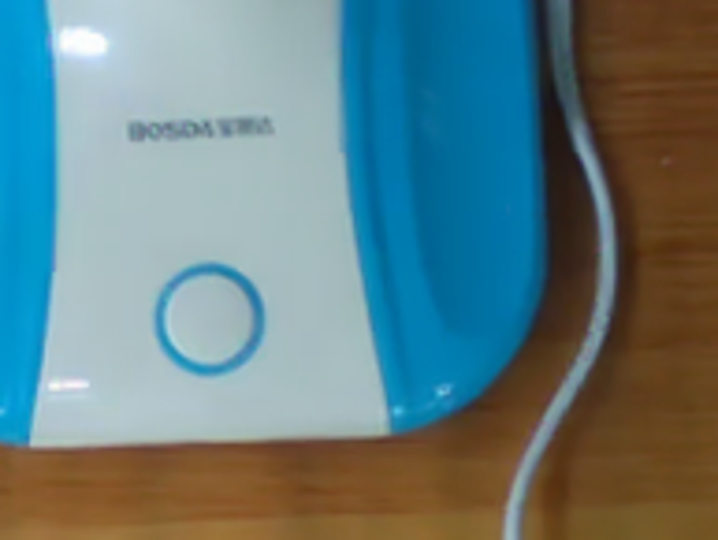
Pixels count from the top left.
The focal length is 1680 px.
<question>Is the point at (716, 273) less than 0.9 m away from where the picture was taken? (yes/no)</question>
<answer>yes</answer>
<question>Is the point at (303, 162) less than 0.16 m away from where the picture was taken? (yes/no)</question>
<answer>no</answer>
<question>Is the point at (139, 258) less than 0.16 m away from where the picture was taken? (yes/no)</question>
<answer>no</answer>
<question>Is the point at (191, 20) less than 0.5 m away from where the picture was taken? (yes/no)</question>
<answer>yes</answer>
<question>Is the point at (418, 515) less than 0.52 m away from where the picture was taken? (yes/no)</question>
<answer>yes</answer>
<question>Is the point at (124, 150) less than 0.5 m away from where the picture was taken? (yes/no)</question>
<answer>yes</answer>
